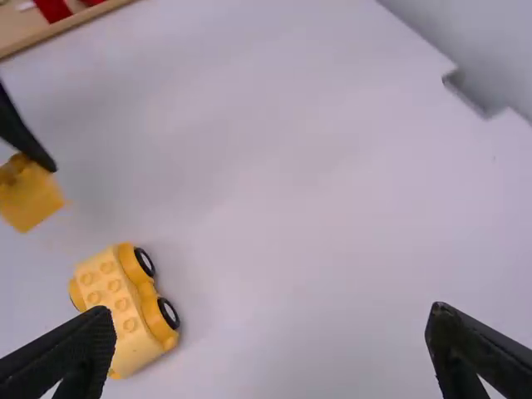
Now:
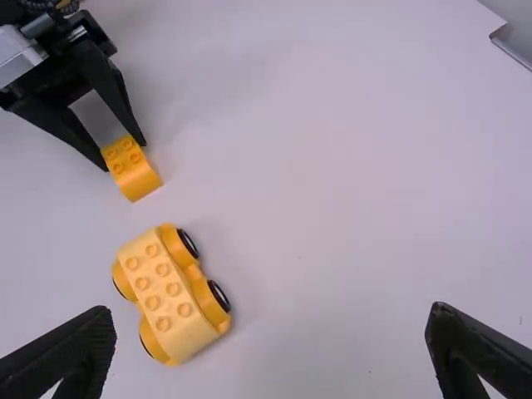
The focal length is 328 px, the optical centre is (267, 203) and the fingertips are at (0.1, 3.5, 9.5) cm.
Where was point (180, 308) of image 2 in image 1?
[126, 323]
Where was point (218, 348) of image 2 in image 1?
[164, 363]
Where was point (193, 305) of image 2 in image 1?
[139, 321]
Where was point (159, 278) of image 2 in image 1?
[110, 293]
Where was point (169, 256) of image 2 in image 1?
[123, 273]
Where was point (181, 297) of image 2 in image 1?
[129, 312]
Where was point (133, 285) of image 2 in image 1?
[85, 299]
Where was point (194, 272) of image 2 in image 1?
[147, 289]
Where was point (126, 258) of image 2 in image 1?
[82, 273]
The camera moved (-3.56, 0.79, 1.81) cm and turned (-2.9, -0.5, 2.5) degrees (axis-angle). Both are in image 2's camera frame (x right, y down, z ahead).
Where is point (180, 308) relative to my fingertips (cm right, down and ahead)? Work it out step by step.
Match in image 1: (126, 323)
Lens distortion: small
Without the rotation = (126, 323) rotated by (2.9, 0.5, -2.5) degrees = (137, 310)
Disparity in x = 137 − 180 = -43 px
Pixels from centre = 137 − 267 = -130 px
Depth = (focal length × move right − pixels from centre × move ahead) ÷ disparity = (328 × (-3.56) − (-130) × 1.81) ÷ (-43) = (-1167.68 − (-235.3)) ÷ (-43) = -932.38 ÷ (-43) = 21.7 cm
Right of the camera = (x − centre x) × depth ÷ focal length = (180 − 267) × 21.7 ÷ 328 = -5.8 cm
Down from the camera = (y − centre y) × depth ÷ focal length = (308 − 203) × 21.7 ÷ 328 = 6.9 cm
Offset = (right, down, depth) − fingertips = (-5.8, 6.9, 21.7) − (0.1, 3.5, 9.5) = (-5.9, 3.4, 12.2) cm
Between the fingers? no
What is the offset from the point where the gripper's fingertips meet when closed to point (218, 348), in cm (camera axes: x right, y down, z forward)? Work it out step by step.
Match in image 1: (164, 363)
Lens distortion: small
Without the rotation = (164, 363) rotated by (2.9, 0.5, -2.5) degrees = (176, 347)
Disparity in x = 176 − 218 = -42 px
Pixels from centre = 176 − 267 = -91 px
Depth = (focal length × move right − pixels from centre × move ahead) ÷ disparity = (328 × (-3.56) − (-91) × 1.81) ÷ (-42) = (-1167.68 − (-164.71)) ÷ (-42) = -1002.97 ÷ (-42) = 23.9 cm
Right of the camera = (x − centre x) × depth ÷ focal length = (218 − 267) × 23.9 ÷ 328 = -3.6 cm
Down from the camera = (y − centre y) × depth ÷ focal length = (348 − 203) × 23.9 ÷ 328 = 10.6 cm
Offset = (right, down, depth) − fingertips = (-3.6, 10.6, 23.9) − (0.1, 3.5, 9.5) = (-3.7, 7.1, 14.4) cm
Between the fingers? no
